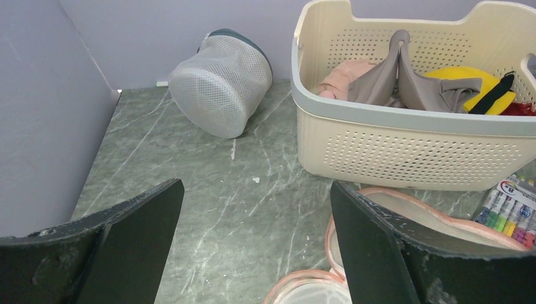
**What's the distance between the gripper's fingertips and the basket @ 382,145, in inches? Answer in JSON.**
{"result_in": 11.0}

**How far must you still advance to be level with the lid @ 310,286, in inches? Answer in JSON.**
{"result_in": 0.5}

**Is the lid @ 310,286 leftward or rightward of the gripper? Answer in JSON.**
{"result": "right"}

